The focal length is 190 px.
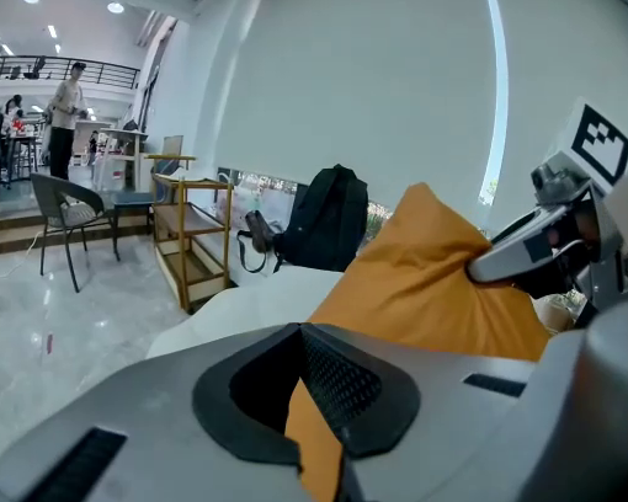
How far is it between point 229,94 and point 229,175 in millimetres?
663

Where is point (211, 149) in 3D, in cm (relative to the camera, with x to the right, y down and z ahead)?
(-79.9, -79.3, 120.2)

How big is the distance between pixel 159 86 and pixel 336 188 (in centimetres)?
301.0

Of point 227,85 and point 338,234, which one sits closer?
point 338,234

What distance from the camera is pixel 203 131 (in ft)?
3.593

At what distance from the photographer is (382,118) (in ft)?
2.210

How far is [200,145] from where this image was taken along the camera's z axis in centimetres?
112.7

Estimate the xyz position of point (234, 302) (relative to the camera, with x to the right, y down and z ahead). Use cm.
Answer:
(-27.0, 18.0, 60.1)

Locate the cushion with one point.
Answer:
(426, 277)

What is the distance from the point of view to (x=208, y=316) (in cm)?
55.1

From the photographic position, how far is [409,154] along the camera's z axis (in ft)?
2.190

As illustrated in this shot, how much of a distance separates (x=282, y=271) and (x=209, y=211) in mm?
1002

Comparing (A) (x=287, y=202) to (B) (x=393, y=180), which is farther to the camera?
(A) (x=287, y=202)

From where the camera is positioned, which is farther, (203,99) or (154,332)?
(203,99)

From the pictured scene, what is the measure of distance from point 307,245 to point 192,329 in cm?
53.1

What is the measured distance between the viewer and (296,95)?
82.5cm

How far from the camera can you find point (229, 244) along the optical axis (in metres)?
0.950

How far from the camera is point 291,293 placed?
0.606 m
